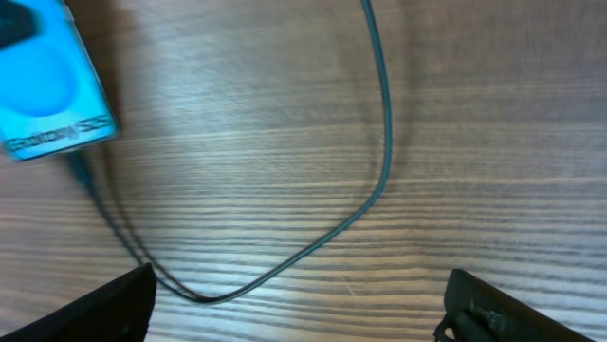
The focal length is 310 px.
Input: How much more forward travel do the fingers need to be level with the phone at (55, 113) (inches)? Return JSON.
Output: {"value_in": 4.9}
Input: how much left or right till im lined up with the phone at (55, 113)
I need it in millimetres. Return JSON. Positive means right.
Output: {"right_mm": -162}
